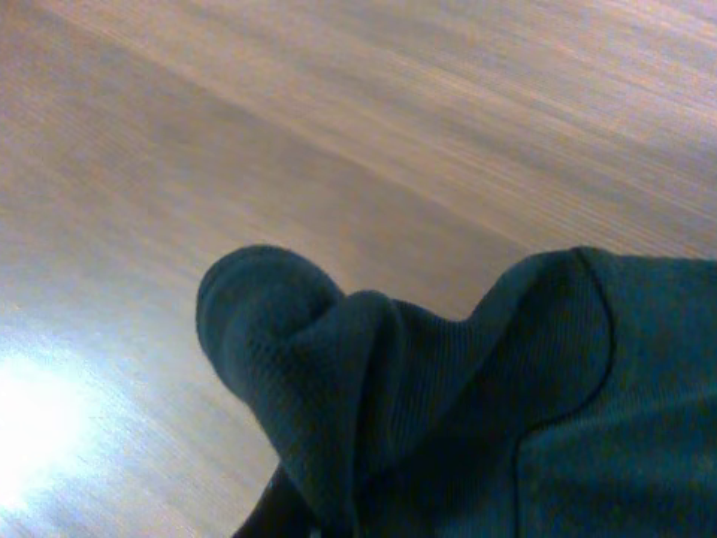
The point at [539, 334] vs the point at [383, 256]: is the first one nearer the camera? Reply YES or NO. YES.
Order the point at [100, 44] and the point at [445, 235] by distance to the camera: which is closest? point at [445, 235]
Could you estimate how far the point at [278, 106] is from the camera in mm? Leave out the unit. 254
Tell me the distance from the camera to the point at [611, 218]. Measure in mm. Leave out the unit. 214
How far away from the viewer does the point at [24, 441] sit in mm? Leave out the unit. 245
